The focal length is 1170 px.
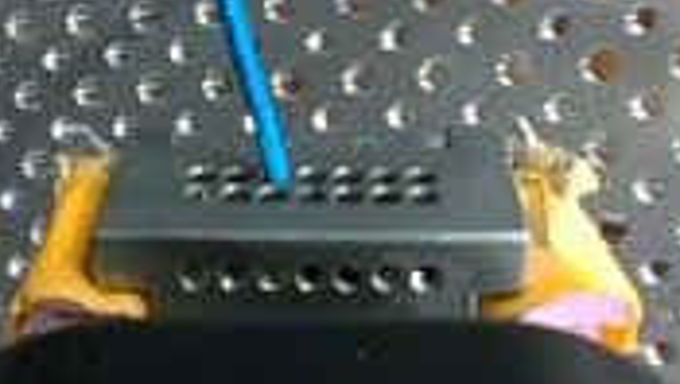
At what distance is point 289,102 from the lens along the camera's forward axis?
321 mm

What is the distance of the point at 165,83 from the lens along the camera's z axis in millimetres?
325

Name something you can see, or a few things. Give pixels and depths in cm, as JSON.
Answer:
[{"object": "black connector", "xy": [305, 246], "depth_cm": 10.9}]

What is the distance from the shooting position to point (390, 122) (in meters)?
0.316

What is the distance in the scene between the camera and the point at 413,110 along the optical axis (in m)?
0.313

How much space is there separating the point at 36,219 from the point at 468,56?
0.134 m

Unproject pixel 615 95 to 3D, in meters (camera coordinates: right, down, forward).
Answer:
(0.070, -0.025, 0.296)

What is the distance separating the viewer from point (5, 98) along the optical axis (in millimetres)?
337

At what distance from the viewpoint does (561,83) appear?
29.9cm

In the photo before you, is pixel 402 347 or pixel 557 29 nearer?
pixel 402 347

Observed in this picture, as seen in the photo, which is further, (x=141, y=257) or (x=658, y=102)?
(x=658, y=102)

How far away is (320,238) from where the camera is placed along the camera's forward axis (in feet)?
0.358

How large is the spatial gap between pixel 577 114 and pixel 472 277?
0.198 m

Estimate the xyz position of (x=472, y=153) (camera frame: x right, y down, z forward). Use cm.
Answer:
(1.4, -0.4, 12.2)

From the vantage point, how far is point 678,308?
0.300 metres

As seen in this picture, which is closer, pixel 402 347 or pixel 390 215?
pixel 402 347

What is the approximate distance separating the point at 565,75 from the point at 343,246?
0.660 feet

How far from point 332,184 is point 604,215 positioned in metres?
0.197
